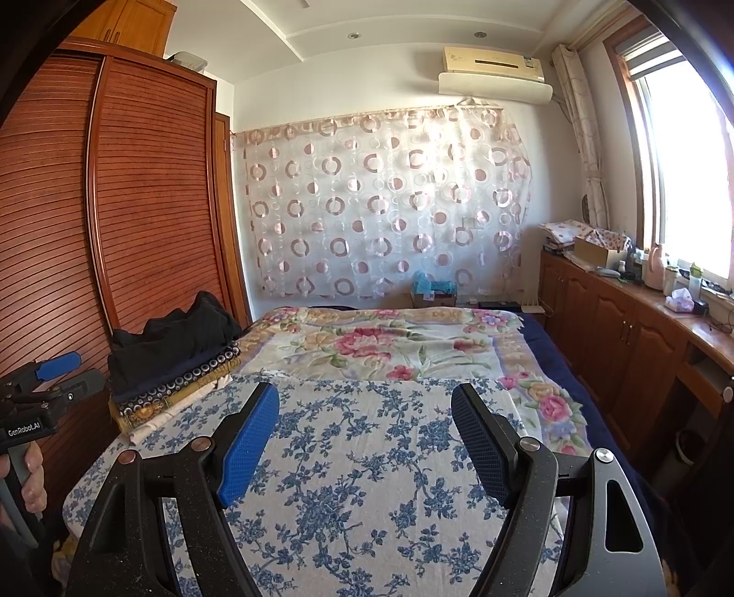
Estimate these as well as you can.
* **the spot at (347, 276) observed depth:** 7.4 ft
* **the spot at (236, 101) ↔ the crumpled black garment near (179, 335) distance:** 8.2 ft
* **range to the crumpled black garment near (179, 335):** 1.5 ft
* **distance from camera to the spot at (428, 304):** 6.7 ft
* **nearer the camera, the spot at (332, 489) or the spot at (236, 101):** The spot at (332, 489)
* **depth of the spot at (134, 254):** 2.4 ft
